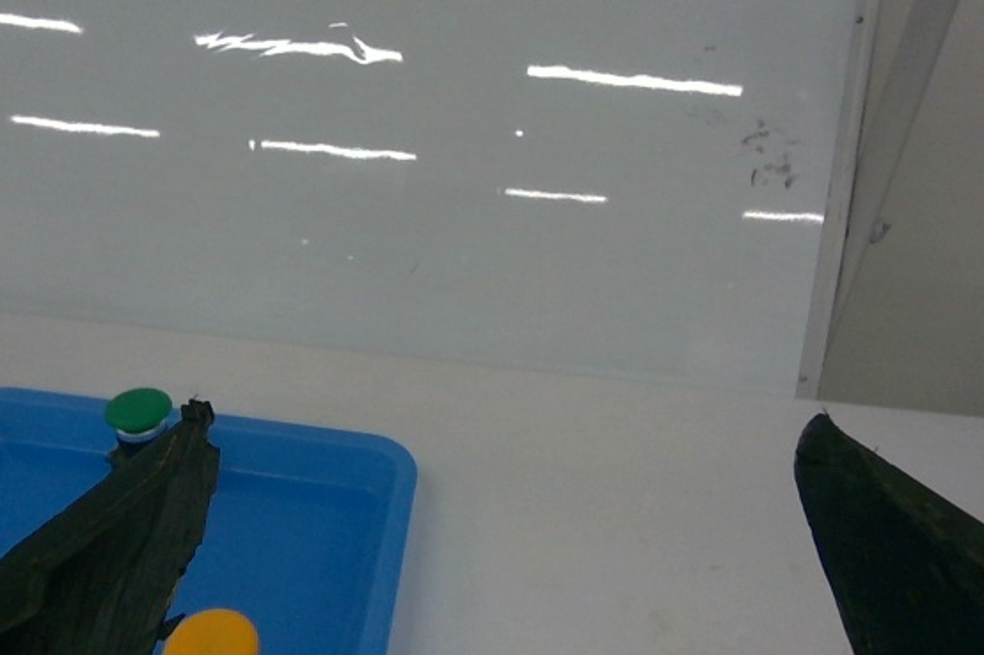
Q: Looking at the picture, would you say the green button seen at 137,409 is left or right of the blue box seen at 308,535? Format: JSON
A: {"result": "left"}
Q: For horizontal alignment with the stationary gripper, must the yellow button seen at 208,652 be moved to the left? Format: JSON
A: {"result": false}
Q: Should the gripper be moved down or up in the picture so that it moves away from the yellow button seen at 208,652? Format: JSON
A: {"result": "up"}
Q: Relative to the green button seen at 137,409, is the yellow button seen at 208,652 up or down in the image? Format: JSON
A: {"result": "down"}
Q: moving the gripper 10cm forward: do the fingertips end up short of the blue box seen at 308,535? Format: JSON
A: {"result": true}
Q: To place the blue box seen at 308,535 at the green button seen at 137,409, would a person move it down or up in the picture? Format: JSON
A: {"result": "up"}
